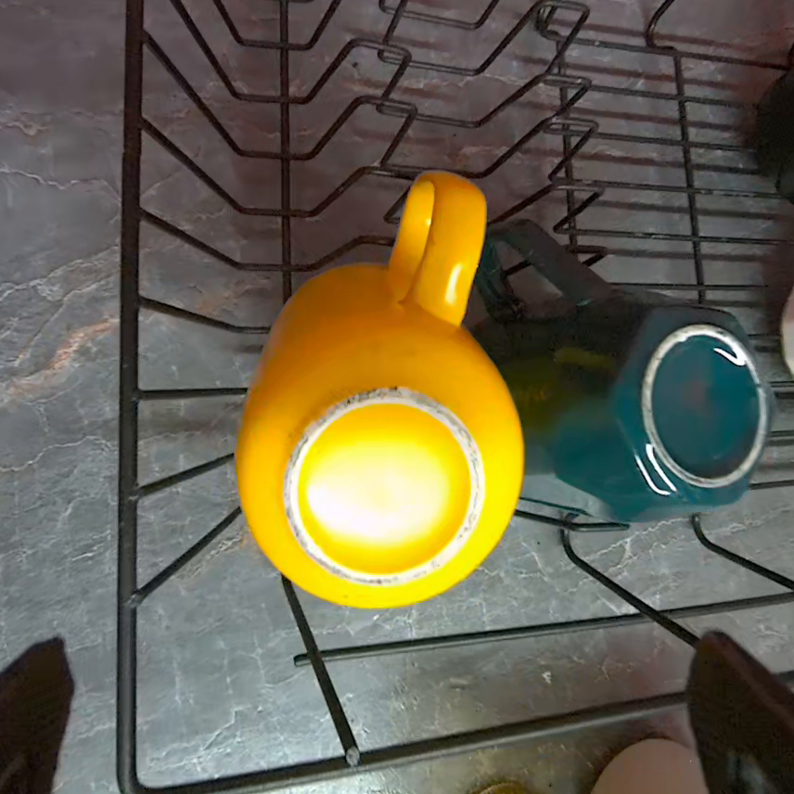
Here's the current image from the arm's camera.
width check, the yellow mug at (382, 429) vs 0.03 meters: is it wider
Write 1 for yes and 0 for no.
1
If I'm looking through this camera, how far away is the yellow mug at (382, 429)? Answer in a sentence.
That's 0.152 meters.
